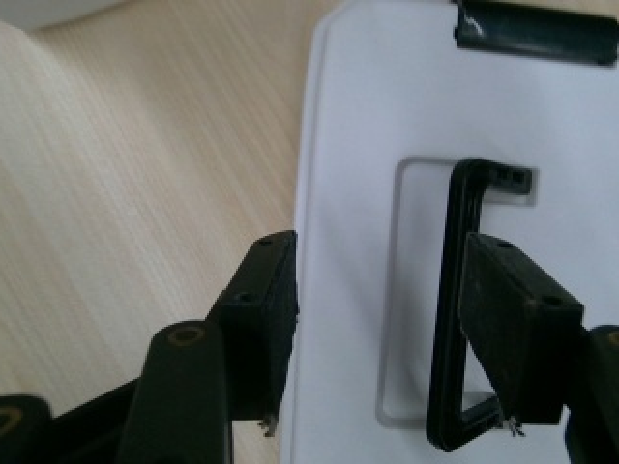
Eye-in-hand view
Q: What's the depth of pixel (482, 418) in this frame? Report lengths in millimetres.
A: About 155 millimetres.
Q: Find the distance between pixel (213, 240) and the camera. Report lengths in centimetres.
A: Looks like 18.8 centimetres.
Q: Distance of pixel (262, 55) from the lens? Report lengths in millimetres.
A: The depth is 184 millimetres.
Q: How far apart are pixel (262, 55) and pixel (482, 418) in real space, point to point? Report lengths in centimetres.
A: Approximately 17.4 centimetres.
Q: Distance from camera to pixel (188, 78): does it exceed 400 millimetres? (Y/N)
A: N.
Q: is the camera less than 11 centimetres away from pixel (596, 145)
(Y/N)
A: N.
